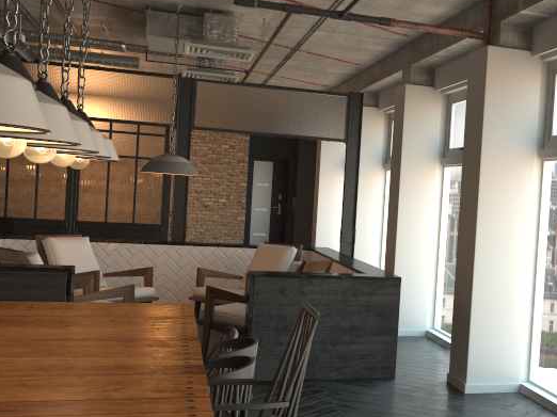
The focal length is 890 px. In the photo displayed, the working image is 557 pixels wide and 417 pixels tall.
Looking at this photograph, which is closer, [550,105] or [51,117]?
[51,117]

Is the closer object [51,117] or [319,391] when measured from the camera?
[51,117]

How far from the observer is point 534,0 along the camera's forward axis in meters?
6.00

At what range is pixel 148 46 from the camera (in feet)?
32.7

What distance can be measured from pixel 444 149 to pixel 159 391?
6848 mm

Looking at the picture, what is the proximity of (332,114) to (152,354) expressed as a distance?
7.87 m

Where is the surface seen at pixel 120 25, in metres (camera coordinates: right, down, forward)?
(-1.56, -1.93, 10.33)

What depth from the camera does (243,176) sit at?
16060mm

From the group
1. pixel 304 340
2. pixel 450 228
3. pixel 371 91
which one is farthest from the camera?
pixel 371 91

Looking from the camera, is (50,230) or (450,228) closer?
(450,228)

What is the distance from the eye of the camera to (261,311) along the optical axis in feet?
23.4

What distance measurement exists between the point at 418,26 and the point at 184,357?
3832 mm

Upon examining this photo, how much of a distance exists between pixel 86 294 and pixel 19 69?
5123 millimetres

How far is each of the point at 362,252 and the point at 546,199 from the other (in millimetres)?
5719

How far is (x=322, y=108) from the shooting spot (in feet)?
37.3

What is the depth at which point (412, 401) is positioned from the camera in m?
6.41

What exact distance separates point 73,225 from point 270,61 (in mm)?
3124

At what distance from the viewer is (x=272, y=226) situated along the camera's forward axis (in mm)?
18668

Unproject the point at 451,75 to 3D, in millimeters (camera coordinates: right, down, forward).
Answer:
(1691, -1346, 8849)

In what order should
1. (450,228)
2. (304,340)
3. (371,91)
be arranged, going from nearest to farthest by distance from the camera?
1. (304,340)
2. (450,228)
3. (371,91)

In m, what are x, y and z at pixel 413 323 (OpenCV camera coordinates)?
(1.41, 1.23, 9.49)

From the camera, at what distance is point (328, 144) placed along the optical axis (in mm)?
14988

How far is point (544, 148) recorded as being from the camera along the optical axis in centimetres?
673
